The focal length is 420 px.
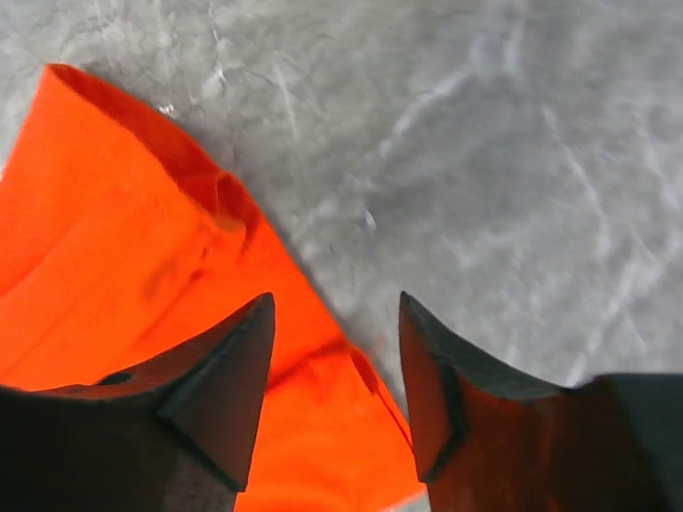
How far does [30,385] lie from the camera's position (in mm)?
189

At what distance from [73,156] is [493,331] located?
0.20 meters

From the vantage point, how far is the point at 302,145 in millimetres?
174

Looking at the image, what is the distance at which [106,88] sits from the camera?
153 mm

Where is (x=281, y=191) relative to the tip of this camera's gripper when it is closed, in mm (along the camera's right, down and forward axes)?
(-24, -45, 29)

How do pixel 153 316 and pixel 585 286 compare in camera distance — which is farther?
pixel 585 286

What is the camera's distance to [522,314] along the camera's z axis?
0.708ft

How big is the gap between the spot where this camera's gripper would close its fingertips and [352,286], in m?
0.05

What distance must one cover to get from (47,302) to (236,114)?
113mm

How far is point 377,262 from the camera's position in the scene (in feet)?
0.64

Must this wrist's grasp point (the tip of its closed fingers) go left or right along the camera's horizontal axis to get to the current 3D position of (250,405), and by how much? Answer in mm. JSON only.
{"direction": "left", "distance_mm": 22}

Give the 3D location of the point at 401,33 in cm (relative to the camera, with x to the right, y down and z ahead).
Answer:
(2.1, -8.7, 16.5)

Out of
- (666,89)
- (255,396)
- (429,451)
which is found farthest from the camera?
(666,89)

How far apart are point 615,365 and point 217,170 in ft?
0.78

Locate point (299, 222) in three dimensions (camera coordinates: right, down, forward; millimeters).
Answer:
(-22, -14, 184)

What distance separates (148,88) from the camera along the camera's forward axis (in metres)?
0.16

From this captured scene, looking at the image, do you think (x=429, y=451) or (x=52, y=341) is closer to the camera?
(x=429, y=451)

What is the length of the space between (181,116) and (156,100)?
11 millimetres

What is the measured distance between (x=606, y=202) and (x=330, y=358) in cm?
15.4

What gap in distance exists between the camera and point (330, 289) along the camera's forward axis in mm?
197

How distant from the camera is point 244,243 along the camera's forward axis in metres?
0.18

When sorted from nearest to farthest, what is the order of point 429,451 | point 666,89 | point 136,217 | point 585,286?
point 429,451 < point 136,217 < point 666,89 < point 585,286

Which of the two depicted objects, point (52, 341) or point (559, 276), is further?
point (559, 276)

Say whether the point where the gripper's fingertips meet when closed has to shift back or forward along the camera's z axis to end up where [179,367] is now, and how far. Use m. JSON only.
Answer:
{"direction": "back", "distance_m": 0.066}

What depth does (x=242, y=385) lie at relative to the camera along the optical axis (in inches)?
4.13

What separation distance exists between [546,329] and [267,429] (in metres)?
0.15

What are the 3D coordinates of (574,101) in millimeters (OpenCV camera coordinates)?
(99, -67, 184)
